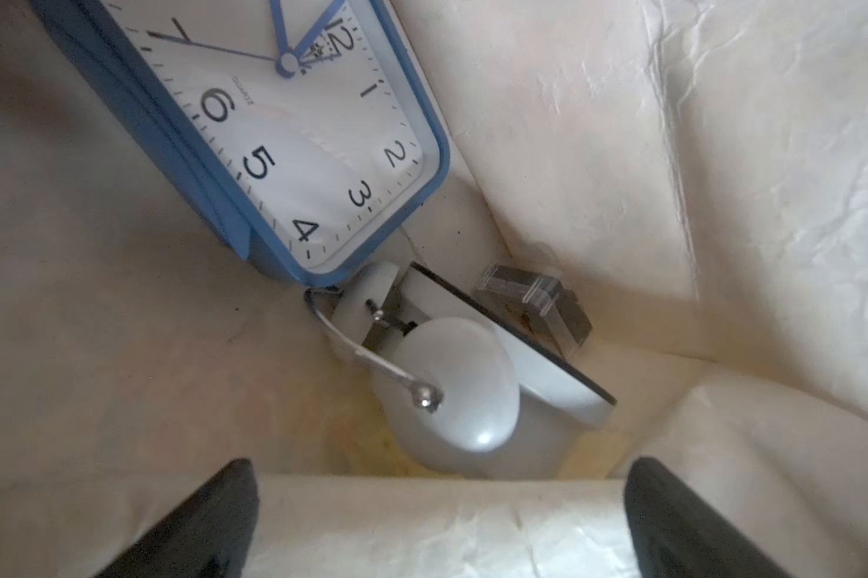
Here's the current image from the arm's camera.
From the camera's view, which way, left or right, would the gripper need to slide to meet the blue rectangular alarm clock at (259, 91)?
left
If this photo were flipped horizontally, which side of the white twin-bell alarm clock at (456, 390) would the blue rectangular alarm clock at (259, 91) appear on, left or right?
right
